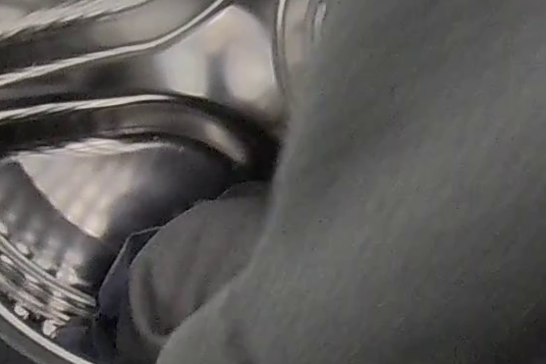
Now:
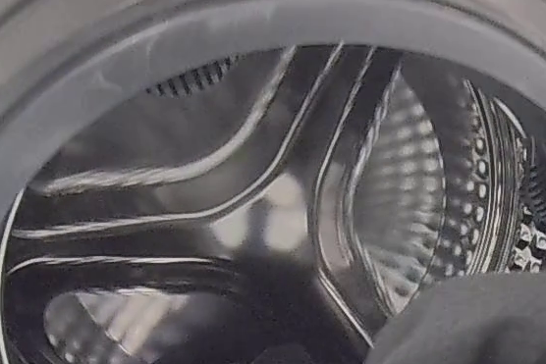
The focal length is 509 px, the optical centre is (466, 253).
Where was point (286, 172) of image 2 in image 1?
[248, 3]
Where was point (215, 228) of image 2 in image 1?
[172, 60]
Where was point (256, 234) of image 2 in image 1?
[217, 79]
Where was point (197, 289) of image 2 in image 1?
[156, 139]
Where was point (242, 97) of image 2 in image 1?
out of view
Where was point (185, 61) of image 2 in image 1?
out of view
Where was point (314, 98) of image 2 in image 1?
out of view
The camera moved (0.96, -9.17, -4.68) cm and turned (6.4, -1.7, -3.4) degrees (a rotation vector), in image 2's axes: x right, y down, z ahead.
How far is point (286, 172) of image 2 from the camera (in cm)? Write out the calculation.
Same point in image 1: (248, 3)
Lens distortion: too large to triangulate
Depth ≈ 40.8 cm
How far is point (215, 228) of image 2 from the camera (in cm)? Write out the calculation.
Same point in image 1: (172, 60)
Lens distortion: too large to triangulate
Depth ≈ 39.9 cm
